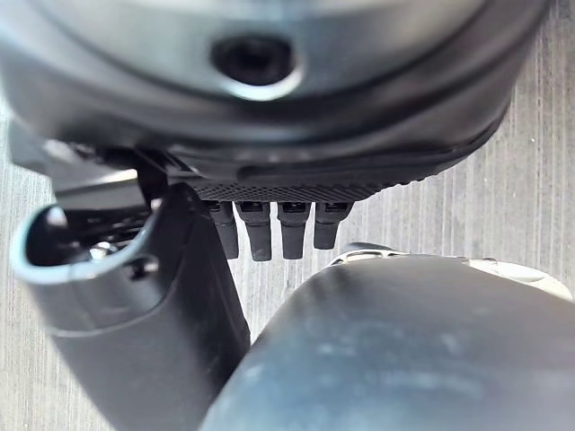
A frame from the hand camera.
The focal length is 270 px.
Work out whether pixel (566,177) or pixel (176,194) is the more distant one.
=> pixel (566,177)
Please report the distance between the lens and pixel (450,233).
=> 54.3 centimeters
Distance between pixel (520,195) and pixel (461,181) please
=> 11.1 centimeters
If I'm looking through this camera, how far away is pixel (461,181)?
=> 54.0 centimeters
